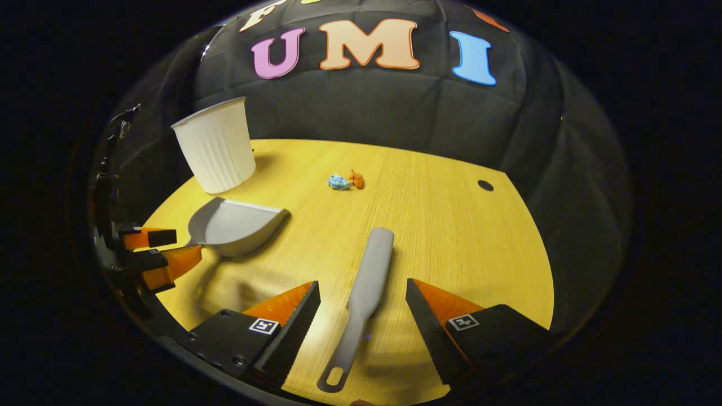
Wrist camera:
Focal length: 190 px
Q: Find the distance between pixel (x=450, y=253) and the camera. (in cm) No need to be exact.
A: 27 centimetres
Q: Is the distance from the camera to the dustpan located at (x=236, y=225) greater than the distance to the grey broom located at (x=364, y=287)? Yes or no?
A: yes
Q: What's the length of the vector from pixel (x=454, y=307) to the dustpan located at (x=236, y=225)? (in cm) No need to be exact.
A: 37 centimetres
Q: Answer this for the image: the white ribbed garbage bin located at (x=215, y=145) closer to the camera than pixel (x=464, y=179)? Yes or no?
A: yes
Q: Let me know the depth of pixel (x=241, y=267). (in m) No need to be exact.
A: 0.23 metres
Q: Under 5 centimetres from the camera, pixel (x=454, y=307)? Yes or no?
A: no
